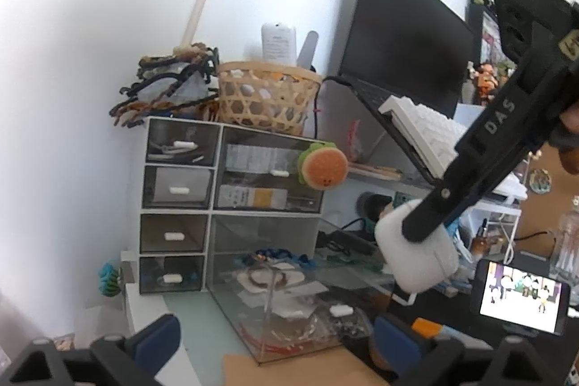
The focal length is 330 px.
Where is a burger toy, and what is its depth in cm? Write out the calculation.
Pixel: (322, 168)
Endpoints: (304, 184), (339, 149)
Apparent size = √((339 - 304)² + (184 - 149)²) = 49 px
Real size ≈ 5.6 cm
Distance from the camera = focal length × real size / apparent size = 330 × 5.6 / 49 = 37.7 cm
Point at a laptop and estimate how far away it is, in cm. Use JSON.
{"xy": [409, 54], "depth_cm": 49.6}
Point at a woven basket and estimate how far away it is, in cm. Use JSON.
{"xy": [268, 97], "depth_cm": 30.7}
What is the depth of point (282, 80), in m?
0.300
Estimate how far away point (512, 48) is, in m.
0.167
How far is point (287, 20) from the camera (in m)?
0.448
